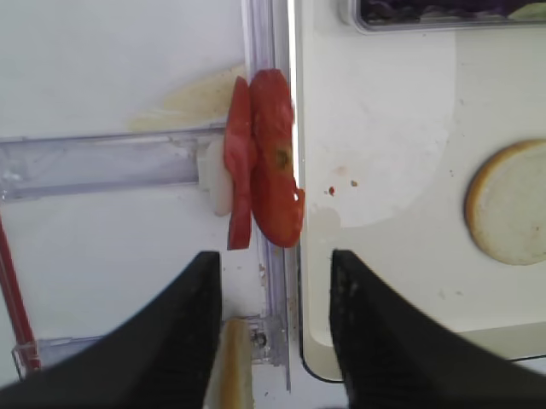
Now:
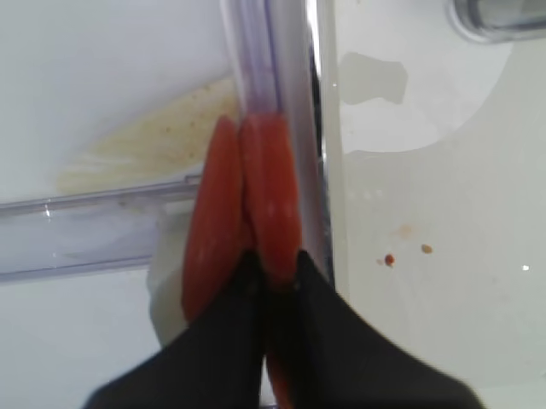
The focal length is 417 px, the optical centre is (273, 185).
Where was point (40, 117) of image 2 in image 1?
[131, 80]
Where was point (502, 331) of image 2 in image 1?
[405, 251]
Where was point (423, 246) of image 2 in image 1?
[352, 181]
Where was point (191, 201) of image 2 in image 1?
[213, 138]
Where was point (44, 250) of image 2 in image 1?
[113, 170]
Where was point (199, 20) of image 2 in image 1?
[229, 32]
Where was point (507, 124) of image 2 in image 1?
[393, 103]
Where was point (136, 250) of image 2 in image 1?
[172, 174]
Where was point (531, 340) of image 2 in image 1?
[426, 260]
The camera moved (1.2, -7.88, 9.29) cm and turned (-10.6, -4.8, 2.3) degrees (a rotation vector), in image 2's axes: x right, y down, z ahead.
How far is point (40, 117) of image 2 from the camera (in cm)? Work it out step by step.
Match in image 1: (131, 80)
Lens distortion: small
With the camera's turn undone = (131, 80) rotated by (10.6, 4.8, -2.3) degrees = (155, 2)
Disparity in x = 155 − 40 = 115 px
Pixels from centre = 155 − 273 = -118 px
Depth = (focal length × move right − pixels from centre × move ahead) / disparity = (417 × 1.2 − (-118) × 9.29) / 115 = (500.4 − (-1096.22)) / 115 = 1596.62 / 115 = 13.9 cm
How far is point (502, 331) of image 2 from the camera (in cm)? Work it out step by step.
Match in image 1: (405, 251)
Lens distortion: small
With the camera's turn undone = (405, 251) rotated by (10.6, 4.8, -2.3) degrees = (444, 168)
Disparity in y = 168 − 331 = -163 px
Pixels from centre = 168 − 185 = -17 px
Depth = (focal length × move down − pixels from centre × move ahead) / disparity = (417 × (-7.88) − (-17) × 9.29) / (-163) = (-3285.96 − (-157.93)) / (-163) = -3128.03 / (-163) = 19.2 cm
